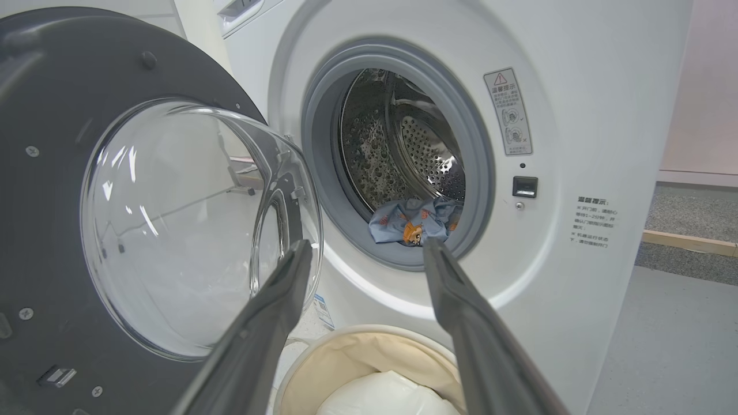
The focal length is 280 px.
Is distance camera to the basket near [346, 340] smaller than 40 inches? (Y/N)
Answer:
Y
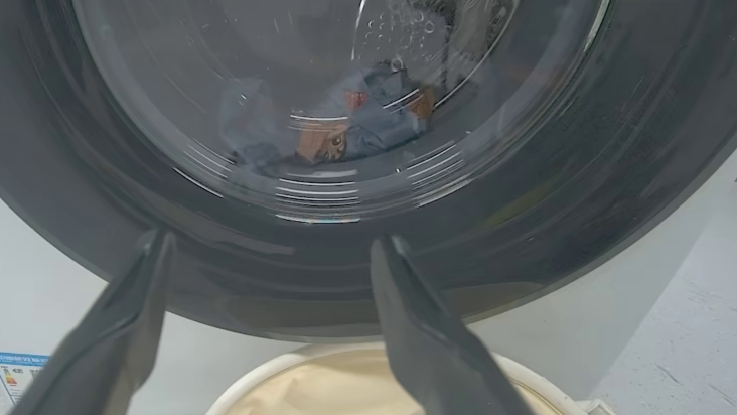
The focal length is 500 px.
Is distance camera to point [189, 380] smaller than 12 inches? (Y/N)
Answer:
N
